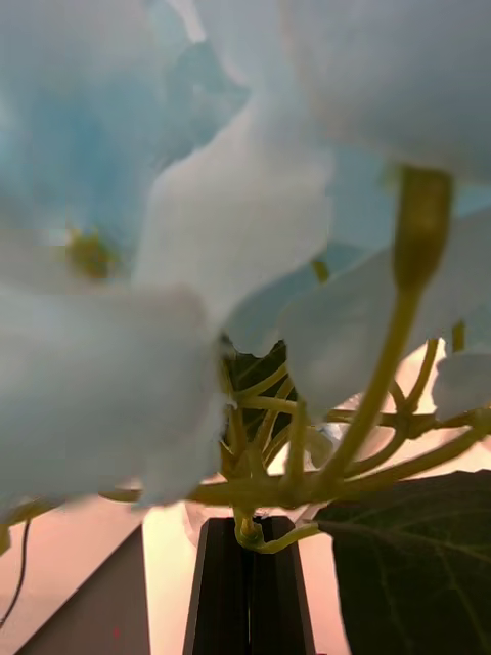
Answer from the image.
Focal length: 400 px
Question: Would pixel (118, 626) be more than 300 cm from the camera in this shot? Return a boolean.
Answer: false

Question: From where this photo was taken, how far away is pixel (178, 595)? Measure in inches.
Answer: 27.4 in

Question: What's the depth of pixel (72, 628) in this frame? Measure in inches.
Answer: 87.6 in

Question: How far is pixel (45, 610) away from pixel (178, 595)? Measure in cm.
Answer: 238.2 cm

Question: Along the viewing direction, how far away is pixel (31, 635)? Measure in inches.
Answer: 95.1 in

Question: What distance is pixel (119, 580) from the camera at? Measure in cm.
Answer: 224.6 cm

